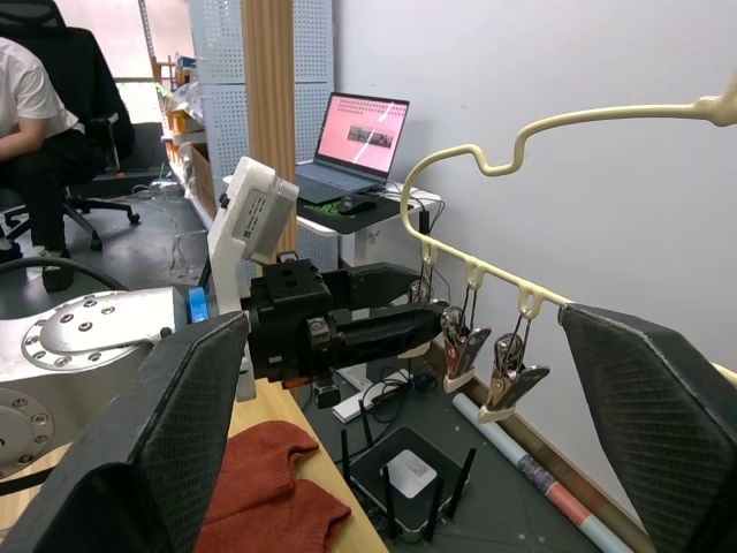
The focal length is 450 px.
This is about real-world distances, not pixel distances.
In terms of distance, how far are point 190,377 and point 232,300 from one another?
0.448ft

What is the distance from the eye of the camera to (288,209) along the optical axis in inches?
8.30

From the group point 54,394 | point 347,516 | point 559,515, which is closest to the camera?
point 54,394

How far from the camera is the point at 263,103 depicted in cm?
44.3

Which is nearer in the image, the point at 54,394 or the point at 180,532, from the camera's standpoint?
the point at 180,532

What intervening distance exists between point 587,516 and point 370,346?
40.35 inches

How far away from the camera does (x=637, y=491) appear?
0.078m

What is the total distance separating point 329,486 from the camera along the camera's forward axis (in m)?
0.381

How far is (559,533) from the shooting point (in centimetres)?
97.2

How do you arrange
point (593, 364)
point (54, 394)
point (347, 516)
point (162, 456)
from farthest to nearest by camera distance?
1. point (347, 516)
2. point (54, 394)
3. point (593, 364)
4. point (162, 456)

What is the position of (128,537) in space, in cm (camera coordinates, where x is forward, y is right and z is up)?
(6.2, -3.3, -3.6)

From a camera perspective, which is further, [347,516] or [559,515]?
[559,515]

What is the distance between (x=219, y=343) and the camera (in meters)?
0.087

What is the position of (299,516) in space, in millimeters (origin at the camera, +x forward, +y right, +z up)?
(346, -52, -187)

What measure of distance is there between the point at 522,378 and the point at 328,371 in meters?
0.092

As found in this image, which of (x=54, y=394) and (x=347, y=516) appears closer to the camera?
(x=54, y=394)

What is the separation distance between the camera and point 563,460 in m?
1.066

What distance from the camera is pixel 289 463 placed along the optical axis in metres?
0.387

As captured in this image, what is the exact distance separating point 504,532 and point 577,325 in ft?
3.466

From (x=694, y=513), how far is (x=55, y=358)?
0.703 ft

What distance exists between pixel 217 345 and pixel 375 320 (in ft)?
0.503

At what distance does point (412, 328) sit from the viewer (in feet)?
0.764

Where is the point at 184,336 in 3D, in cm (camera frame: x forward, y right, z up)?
(8.4, -3.4, -1.2)
